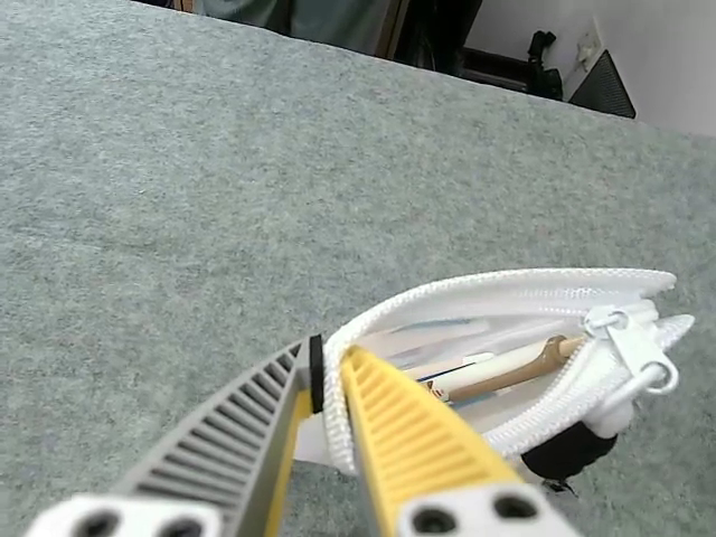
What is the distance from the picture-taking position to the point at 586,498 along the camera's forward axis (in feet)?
1.039

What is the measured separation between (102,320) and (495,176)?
345mm

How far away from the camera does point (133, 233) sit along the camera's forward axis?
35.7cm

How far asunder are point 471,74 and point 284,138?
1.415m

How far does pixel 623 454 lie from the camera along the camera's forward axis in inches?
13.31

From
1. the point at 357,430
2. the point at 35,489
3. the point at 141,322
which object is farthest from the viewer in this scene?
the point at 141,322

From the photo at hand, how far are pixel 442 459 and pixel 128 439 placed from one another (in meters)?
0.246

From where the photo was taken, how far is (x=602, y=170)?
502 mm

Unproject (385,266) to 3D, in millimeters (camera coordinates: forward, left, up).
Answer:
(384, -30, -3)

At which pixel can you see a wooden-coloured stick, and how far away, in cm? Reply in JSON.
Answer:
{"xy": [503, 379], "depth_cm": 16.4}

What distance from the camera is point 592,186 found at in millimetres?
487

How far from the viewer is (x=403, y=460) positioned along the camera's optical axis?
92mm

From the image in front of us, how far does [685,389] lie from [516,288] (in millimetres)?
309

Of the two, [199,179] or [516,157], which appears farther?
[516,157]

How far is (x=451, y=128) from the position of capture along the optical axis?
49.4 cm

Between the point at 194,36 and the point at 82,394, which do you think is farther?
the point at 194,36

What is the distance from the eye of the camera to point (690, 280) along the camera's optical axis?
0.443m

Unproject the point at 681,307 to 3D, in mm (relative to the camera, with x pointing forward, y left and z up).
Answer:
(423, -280, -37)
